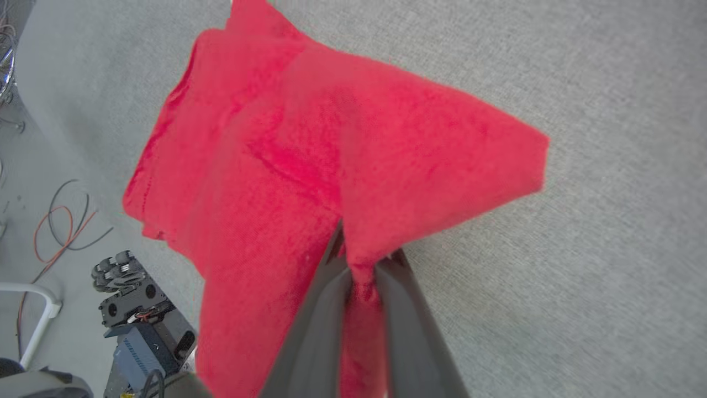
Relative to the camera, the point at [94, 20] is deeper than the point at [528, 215] by 135 millimeters.
From where the picture was taken, the point at [471, 230] is about 149 millimeters away.
The distance from the point at [357, 48] to the point at [471, 230] is 134 millimeters.
The depth of the point at [643, 24] is 135 millimeters.
In camera coordinates, the point at [165, 284] has a depth of 227 millimeters.
In this image, the depth of the point at [624, 352] is roughly 125 millimeters.
The distance between the lens and the point at [357, 48] is 176 millimeters.
